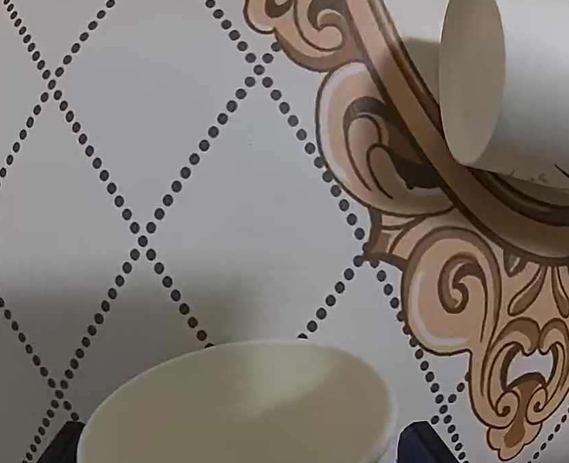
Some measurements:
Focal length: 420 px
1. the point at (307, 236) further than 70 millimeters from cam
Yes
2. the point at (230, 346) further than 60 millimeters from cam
Yes
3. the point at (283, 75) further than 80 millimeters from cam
Yes
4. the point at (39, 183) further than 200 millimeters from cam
No
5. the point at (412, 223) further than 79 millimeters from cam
Yes
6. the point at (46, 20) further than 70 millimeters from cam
Yes
